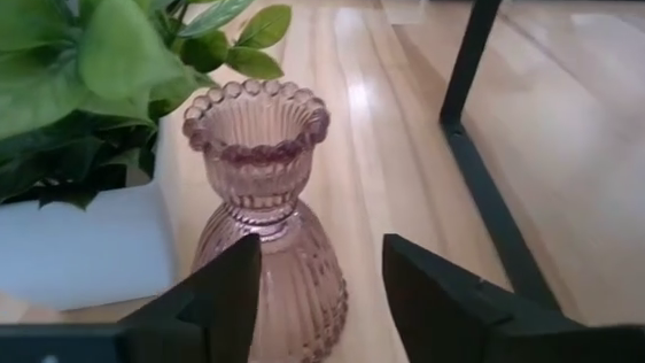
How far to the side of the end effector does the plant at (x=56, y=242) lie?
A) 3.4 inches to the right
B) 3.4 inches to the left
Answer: B
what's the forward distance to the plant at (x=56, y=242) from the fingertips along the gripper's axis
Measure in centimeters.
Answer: 0.9 centimeters.
